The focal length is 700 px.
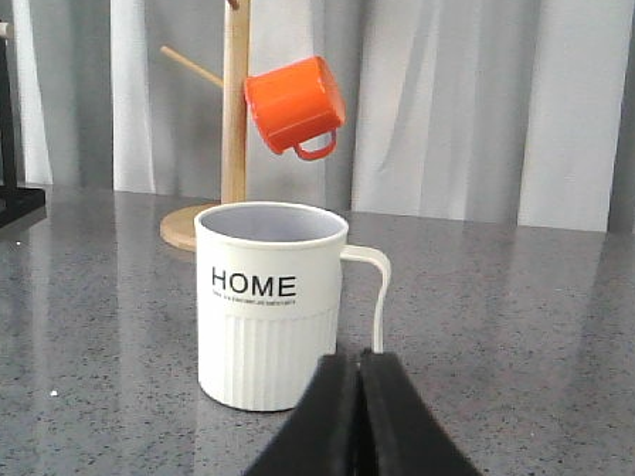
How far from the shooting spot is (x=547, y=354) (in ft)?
1.496

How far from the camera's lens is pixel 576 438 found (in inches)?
14.30

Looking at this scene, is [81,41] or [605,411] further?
[81,41]

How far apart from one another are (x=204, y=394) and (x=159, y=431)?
1.60 inches

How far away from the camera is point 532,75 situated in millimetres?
722

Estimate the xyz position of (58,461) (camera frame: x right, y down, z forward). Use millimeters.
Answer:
(-118, 102, 330)

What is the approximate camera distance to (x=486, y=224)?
0.746m

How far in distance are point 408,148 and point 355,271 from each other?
0.205 metres

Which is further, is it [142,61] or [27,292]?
[142,61]

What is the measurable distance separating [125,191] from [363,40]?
0.315 m

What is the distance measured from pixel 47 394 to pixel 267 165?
1.463 feet

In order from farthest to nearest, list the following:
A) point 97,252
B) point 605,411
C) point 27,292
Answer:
point 97,252 > point 27,292 > point 605,411

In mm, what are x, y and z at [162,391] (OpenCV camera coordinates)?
(-85, 85, 392)

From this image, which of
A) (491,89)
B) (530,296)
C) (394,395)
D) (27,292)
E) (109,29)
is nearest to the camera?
(394,395)

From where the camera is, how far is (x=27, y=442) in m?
0.343

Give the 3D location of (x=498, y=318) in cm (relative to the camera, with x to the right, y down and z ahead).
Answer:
(13.4, 5.9, 51.2)

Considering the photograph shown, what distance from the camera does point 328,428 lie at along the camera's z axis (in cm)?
8.9

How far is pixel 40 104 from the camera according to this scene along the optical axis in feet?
2.584

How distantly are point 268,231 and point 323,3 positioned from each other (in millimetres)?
370

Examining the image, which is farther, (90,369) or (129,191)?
(129,191)

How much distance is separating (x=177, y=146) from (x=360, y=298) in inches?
14.30

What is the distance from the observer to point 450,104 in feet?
2.372

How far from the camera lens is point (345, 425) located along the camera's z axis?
0.089 meters
